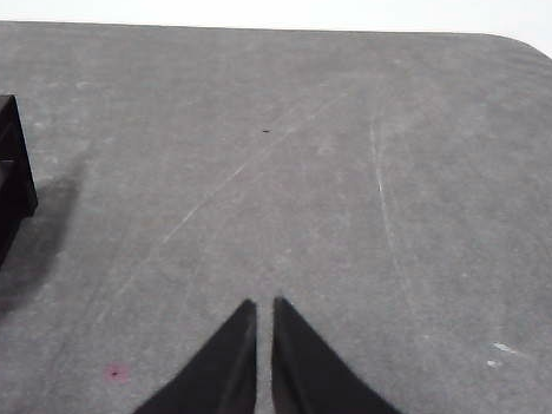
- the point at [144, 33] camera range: 64.8 centimetres.
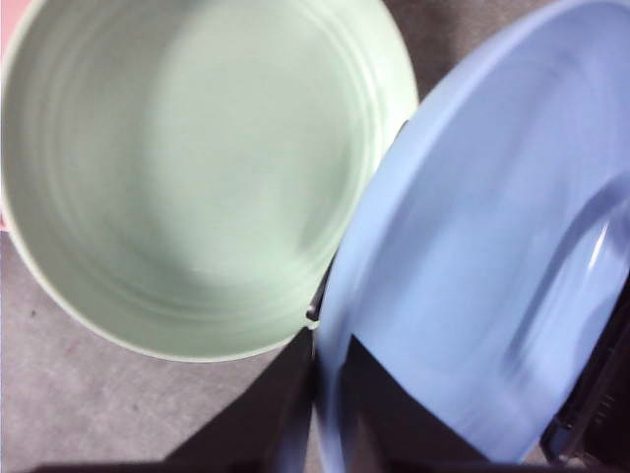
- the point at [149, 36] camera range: 20.5 centimetres.
